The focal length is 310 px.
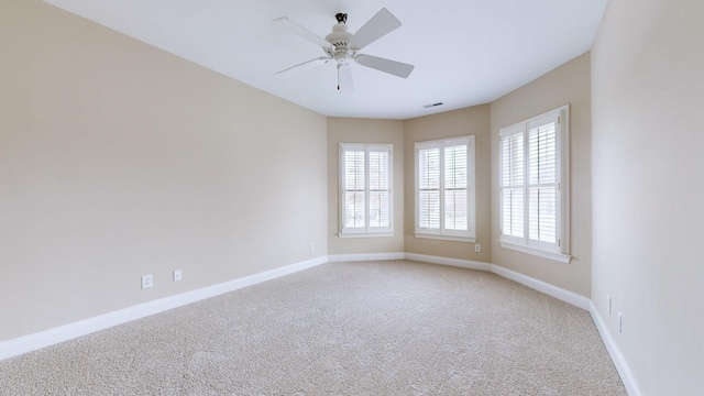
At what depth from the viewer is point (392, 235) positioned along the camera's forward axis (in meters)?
5.79

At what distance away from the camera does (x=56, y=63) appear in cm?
252

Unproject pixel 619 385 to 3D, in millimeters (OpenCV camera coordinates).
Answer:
(1669, 1168, 1943)

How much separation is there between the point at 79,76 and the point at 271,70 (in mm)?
1776

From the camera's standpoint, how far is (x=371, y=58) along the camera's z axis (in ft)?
8.64

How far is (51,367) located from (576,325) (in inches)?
165

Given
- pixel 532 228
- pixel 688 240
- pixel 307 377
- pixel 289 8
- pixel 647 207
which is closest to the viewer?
pixel 688 240

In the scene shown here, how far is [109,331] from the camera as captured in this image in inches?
107

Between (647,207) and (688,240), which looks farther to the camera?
(647,207)

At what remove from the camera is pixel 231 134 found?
3986mm

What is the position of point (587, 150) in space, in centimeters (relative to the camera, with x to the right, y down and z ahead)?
(244, -49, 322)

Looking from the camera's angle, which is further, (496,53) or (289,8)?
(496,53)

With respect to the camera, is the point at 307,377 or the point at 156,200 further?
the point at 156,200

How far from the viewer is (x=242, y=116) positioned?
4137 mm

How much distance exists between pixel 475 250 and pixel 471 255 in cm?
12

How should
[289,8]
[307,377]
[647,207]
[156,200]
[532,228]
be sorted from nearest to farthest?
[647,207], [307,377], [289,8], [156,200], [532,228]

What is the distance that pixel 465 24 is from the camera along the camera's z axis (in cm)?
268

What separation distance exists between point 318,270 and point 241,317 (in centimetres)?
203

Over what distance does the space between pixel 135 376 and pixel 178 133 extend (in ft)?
7.71

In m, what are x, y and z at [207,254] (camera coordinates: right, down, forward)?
(-1.70, 0.67, 3.67)

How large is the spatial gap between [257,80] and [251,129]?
2.10 feet

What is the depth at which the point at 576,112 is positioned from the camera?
3357 mm

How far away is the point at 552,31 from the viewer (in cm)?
279
